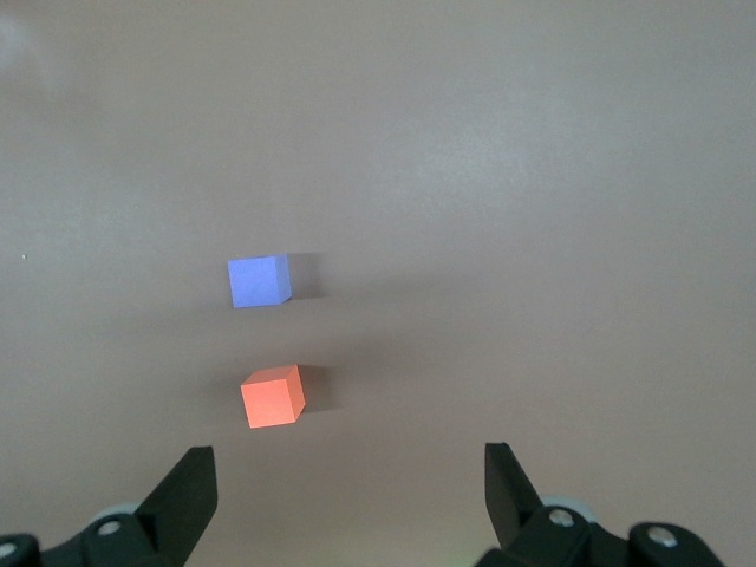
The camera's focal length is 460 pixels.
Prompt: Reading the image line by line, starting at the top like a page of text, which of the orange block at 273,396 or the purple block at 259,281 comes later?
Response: the orange block

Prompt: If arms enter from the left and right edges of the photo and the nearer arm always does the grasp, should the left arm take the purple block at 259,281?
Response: yes

